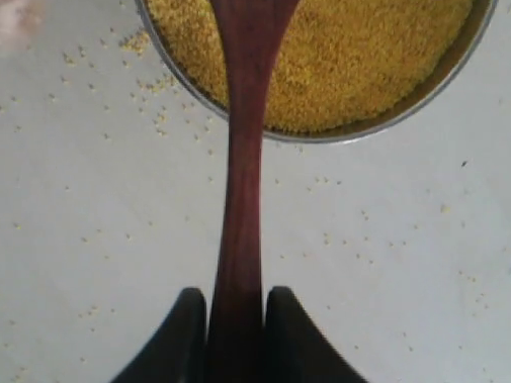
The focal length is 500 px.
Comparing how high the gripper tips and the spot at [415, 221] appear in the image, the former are lower.
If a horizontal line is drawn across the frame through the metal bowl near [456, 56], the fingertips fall below it.
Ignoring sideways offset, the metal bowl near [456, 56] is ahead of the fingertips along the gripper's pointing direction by 10.2 cm.
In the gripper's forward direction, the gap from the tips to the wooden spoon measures 1.1 cm.
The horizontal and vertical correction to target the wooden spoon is 0.4 cm right and 7.2 cm up.
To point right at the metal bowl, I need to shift 8.8 cm right and 5.3 cm up.
